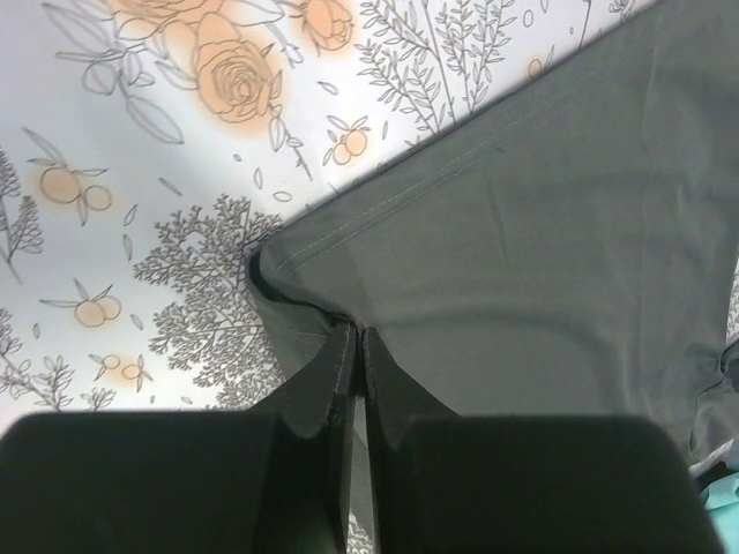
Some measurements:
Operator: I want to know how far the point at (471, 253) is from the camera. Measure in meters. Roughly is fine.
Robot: 0.24 m
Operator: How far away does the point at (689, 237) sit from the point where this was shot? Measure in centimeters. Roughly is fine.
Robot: 34 cm
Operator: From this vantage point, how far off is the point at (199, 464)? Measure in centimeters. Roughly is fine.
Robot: 3 cm
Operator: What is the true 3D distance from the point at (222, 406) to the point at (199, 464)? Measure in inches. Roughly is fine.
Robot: 8 in
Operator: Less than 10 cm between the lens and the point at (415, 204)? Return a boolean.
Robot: False
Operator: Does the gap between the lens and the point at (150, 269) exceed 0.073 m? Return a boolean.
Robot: True
